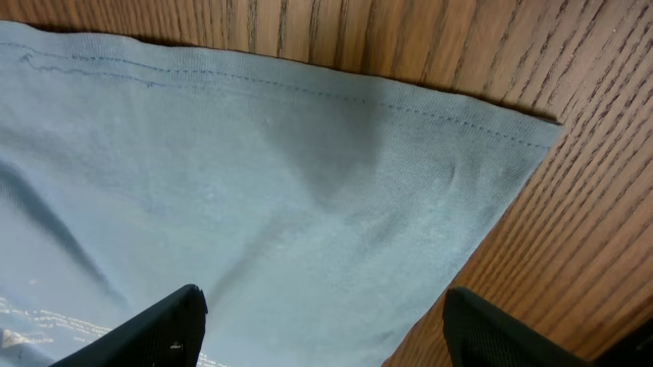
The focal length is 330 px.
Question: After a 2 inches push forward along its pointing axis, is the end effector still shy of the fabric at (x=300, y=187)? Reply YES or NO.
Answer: YES

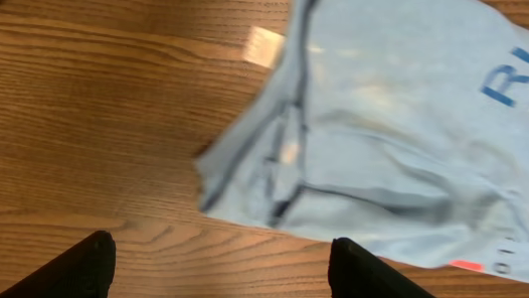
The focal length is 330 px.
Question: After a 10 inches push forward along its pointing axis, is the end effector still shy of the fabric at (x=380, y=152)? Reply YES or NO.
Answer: NO

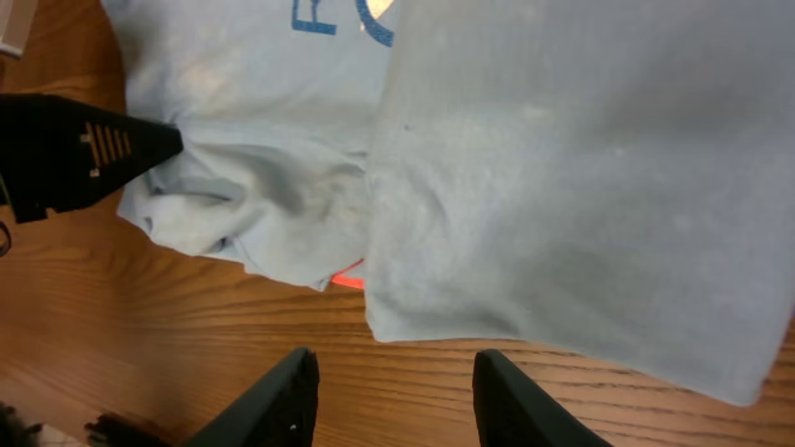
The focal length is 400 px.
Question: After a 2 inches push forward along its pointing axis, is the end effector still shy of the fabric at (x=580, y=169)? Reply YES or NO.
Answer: YES

